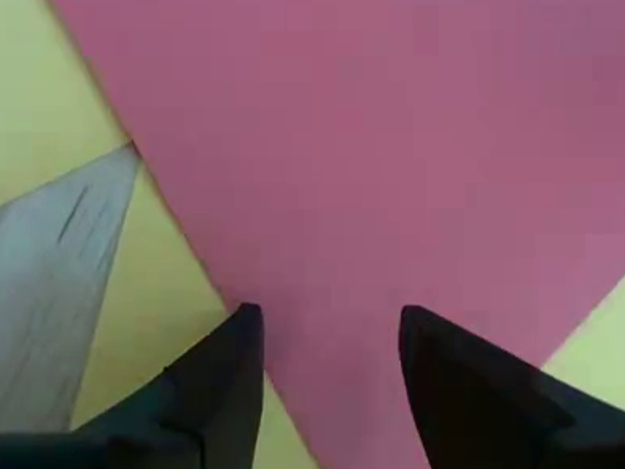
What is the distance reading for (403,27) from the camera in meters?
0.143

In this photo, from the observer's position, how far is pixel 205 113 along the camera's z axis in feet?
0.360

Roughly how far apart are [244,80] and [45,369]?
2.83 inches

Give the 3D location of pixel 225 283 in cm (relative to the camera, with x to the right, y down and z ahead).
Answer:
(-1.8, 1.0, 10.6)

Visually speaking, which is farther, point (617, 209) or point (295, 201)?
point (617, 209)

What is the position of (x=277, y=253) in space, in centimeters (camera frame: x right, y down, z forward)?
(-0.8, 0.4, 11.3)

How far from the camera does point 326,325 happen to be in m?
0.117

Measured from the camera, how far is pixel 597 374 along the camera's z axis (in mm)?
160

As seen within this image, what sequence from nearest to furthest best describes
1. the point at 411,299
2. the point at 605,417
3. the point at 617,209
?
1. the point at 605,417
2. the point at 411,299
3. the point at 617,209

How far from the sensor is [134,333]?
9.5 cm

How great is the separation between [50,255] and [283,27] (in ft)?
0.244

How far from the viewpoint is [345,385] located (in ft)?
0.383

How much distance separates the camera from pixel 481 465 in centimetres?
7.2

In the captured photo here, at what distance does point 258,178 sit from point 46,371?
5.7 cm

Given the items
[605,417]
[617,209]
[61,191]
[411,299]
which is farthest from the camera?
[617,209]

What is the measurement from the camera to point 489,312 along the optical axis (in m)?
0.142

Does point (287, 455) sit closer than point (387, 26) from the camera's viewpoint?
Yes

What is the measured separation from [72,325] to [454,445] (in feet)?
0.224

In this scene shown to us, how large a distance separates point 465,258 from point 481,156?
0.103 feet

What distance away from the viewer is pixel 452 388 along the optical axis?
8.1 centimetres

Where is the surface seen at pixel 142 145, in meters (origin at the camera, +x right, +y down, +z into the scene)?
(-0.034, -0.018, 0.102)

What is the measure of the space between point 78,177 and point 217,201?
27 mm

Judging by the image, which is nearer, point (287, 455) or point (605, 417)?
point (605, 417)
